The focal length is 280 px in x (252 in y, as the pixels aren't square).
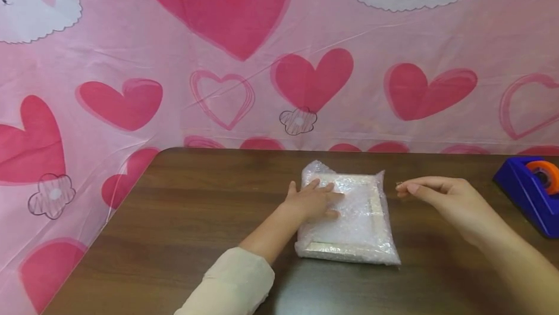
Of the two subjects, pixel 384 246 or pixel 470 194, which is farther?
pixel 384 246

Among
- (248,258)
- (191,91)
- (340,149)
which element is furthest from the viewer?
(340,149)

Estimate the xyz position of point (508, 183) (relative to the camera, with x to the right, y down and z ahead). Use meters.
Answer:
(0.434, 0.054, 0.531)

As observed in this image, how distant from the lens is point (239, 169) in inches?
25.56

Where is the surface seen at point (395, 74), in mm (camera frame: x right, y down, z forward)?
(216, -172, 516)

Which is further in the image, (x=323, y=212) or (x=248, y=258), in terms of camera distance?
(x=323, y=212)

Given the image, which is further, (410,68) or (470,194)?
(410,68)

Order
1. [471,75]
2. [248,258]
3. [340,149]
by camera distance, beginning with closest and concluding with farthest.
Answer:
[248,258]
[471,75]
[340,149]

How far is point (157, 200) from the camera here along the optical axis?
575 mm

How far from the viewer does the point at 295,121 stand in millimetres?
624

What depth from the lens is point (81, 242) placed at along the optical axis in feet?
1.73

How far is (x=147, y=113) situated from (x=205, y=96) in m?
0.13

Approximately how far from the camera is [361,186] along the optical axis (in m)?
0.55

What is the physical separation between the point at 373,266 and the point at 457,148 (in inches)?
15.01

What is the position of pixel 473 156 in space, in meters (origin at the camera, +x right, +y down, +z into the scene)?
(0.452, -0.003, 0.652)

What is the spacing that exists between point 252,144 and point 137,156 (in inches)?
12.33

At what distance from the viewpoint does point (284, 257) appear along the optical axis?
46.4 cm

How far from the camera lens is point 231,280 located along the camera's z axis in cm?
30.6

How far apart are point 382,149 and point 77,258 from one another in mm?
668

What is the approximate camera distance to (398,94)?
0.54 m

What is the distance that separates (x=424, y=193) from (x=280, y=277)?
25.5cm

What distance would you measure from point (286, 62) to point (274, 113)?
0.13 metres

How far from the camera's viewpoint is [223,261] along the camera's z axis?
1.110ft
